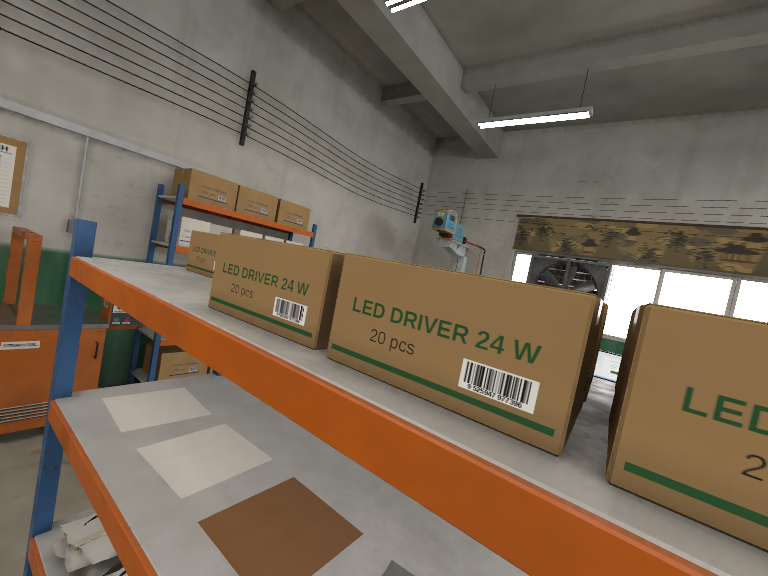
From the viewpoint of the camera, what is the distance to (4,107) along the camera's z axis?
222.9cm

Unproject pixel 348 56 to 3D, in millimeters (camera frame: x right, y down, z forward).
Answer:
(-471, -3073, 4475)

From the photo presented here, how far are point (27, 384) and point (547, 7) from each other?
5.053m

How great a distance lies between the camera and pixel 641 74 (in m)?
3.815

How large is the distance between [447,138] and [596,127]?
2448mm

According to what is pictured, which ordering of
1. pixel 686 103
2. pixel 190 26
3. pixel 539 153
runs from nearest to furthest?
pixel 190 26 < pixel 686 103 < pixel 539 153

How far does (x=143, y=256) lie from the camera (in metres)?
3.041

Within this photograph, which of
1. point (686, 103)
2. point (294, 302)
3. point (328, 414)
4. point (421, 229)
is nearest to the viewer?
point (328, 414)

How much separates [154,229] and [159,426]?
2.701 m

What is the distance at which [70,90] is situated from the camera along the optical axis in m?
2.485

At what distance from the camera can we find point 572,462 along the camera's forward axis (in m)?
0.260

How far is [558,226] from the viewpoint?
202.04 inches

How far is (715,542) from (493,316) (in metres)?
0.185

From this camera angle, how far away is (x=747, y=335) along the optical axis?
20.2 cm

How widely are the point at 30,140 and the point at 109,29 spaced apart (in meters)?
1.044

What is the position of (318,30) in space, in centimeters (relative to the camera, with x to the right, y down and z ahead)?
(-78.6, -308.9, 404.4)

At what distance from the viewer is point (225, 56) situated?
327.9 centimetres

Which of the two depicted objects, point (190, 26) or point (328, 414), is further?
point (190, 26)

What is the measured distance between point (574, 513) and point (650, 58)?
4596 millimetres

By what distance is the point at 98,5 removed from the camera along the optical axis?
2.520 m

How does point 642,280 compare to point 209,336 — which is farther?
point 642,280

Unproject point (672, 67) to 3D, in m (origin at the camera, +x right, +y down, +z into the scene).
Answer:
(3.101, -2.370, 3.624)

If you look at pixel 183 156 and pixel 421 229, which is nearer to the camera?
pixel 183 156
